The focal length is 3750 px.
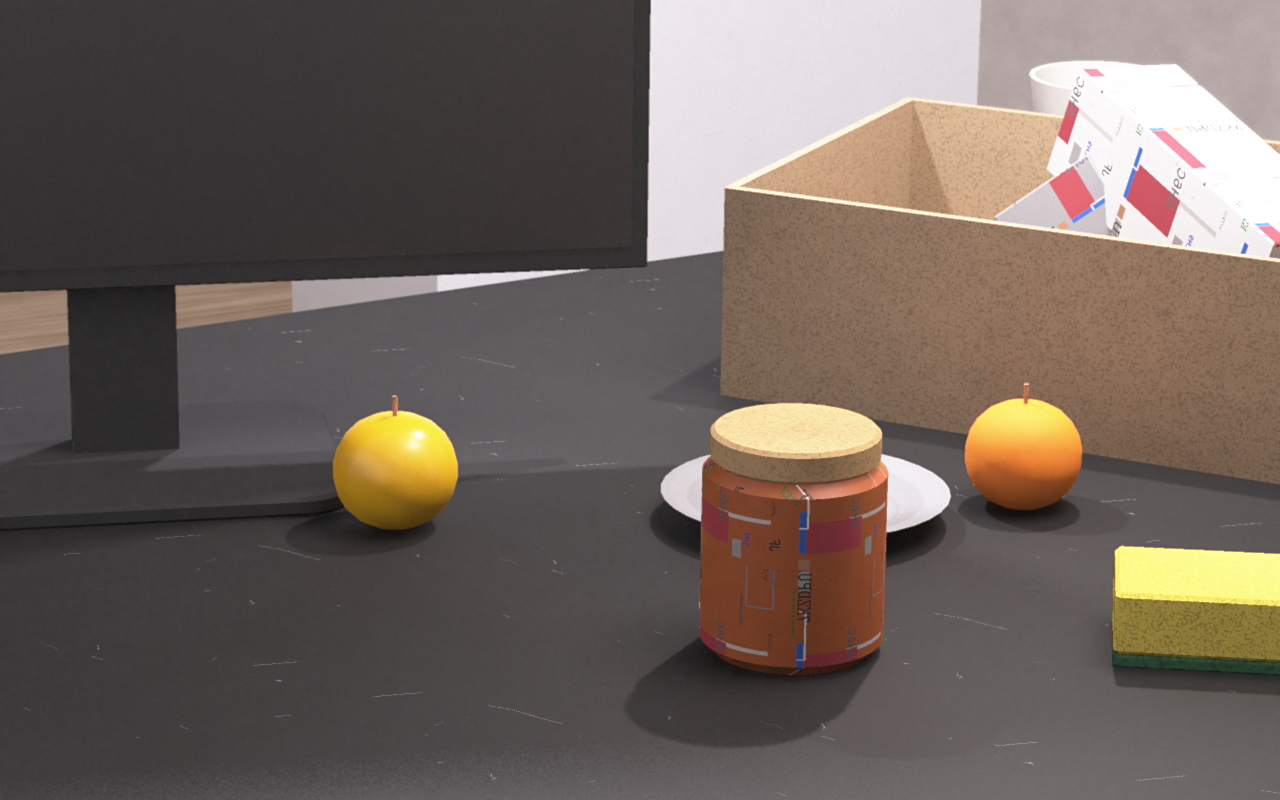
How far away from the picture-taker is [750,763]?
5.262ft

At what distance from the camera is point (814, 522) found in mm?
1675

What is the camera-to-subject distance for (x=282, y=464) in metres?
1.95

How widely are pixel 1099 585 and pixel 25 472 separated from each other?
55.4 cm

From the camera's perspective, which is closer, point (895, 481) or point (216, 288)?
point (895, 481)

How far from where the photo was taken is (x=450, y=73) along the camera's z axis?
1.93 m

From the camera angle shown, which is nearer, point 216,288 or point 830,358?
point 830,358

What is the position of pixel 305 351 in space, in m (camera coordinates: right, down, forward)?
(-0.194, -0.028, 2.181)

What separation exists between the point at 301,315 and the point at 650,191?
1.13 meters

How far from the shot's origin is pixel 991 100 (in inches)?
215.17

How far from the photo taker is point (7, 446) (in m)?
1.97

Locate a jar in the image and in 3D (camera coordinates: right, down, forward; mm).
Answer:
(793,539), at (69, 62, 1677)

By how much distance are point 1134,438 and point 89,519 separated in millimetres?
555

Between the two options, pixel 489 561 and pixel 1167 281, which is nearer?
pixel 489 561

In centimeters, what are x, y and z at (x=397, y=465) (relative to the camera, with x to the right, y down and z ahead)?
(-12.0, 3.2, 185.4)

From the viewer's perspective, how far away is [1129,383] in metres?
2.00

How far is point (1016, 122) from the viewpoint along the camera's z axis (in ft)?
7.42

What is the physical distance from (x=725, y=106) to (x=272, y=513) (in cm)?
152.7
